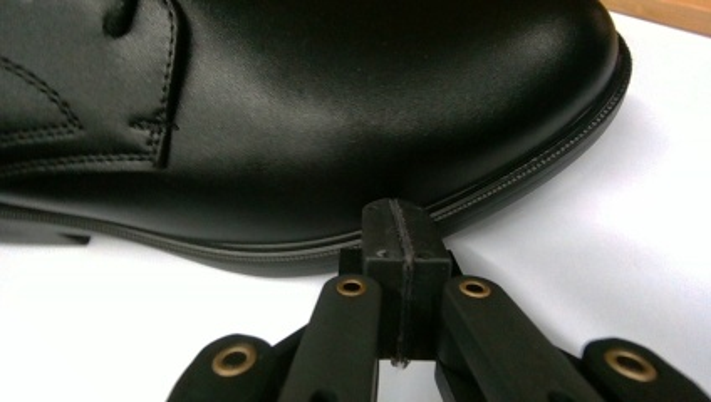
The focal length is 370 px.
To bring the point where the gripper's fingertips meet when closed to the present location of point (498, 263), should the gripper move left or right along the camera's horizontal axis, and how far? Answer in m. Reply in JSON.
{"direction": "right", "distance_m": 0.040}

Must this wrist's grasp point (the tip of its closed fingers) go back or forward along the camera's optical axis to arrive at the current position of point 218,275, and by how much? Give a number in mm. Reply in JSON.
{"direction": "forward", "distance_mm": 28}

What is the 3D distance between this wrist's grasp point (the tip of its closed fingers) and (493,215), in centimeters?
4.5

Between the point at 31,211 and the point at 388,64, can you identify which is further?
the point at 31,211

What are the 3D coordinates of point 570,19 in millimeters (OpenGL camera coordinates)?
(65, 55, -109)

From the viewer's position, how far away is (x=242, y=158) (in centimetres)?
9.4

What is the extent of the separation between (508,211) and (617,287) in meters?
0.039

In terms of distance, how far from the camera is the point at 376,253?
3.01 inches

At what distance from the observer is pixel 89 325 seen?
137 mm

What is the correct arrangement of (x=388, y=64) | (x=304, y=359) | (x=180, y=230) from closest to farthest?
1. (x=304, y=359)
2. (x=388, y=64)
3. (x=180, y=230)

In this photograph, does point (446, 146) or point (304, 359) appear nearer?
point (304, 359)

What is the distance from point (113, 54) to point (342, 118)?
71 mm

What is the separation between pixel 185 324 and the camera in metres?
0.130

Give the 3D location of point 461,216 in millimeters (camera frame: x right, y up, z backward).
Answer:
(29, -4, -97)

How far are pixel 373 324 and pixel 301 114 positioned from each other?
0.062m

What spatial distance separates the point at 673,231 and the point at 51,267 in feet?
0.771

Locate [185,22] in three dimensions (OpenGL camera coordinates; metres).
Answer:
(-0.041, 0.044, -0.088)

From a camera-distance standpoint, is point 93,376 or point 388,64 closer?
point 388,64

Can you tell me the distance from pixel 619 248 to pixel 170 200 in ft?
0.476

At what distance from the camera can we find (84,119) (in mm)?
95

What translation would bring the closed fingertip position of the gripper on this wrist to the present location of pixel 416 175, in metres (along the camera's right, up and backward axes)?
(0.007, 0.015, 0.020)

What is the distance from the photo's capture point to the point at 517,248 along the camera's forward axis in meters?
0.123

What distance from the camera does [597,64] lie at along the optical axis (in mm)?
111

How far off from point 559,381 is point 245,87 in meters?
0.086

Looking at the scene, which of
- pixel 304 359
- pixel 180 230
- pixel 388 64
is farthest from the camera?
pixel 180 230

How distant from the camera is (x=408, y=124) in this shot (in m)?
0.106

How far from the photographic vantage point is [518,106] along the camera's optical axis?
10.7 centimetres
